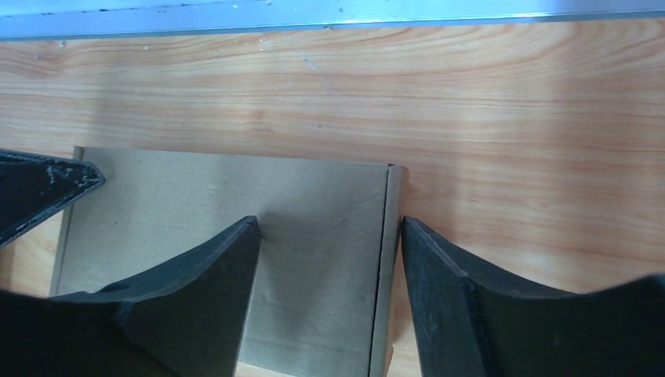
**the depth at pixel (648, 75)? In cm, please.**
16

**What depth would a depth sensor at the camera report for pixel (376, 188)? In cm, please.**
14

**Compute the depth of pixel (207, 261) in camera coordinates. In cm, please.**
10

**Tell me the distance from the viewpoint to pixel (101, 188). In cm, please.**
17

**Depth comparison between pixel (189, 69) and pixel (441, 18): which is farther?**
pixel (189, 69)

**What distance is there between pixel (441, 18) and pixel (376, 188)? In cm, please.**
12

